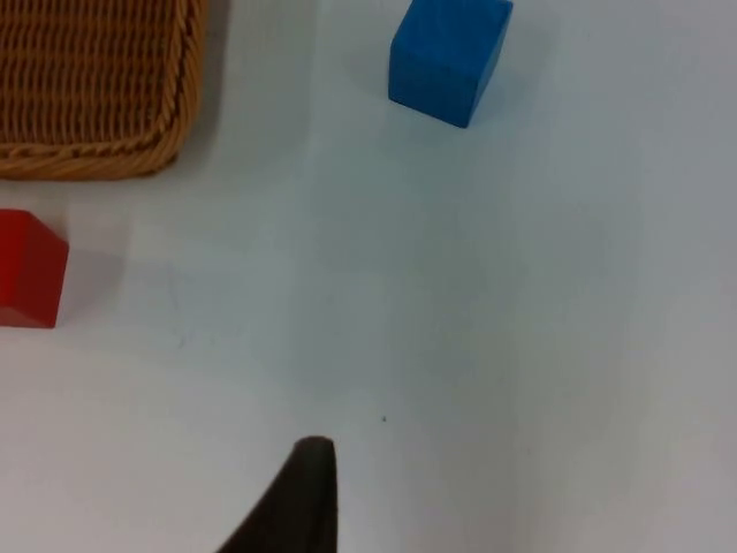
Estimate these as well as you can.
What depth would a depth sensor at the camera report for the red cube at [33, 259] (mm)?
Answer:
Along the camera's viewing axis, the red cube at [33, 259] is 341 mm out.
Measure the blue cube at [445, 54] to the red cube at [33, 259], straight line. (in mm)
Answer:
In the real scene, the blue cube at [445, 54] and the red cube at [33, 259] are separated by 227 mm, point to point.
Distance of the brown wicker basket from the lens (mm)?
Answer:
Along the camera's viewing axis, the brown wicker basket is 397 mm out.
